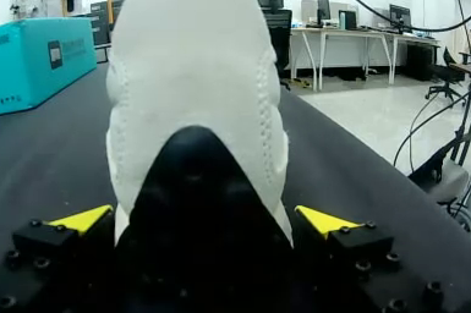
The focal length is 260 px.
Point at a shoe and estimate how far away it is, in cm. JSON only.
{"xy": [192, 56], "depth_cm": 6.5}
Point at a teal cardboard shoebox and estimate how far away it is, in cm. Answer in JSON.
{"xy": [7, 69], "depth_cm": 34.2}
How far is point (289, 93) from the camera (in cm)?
34.7
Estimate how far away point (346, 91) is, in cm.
284.0
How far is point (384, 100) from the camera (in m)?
2.47
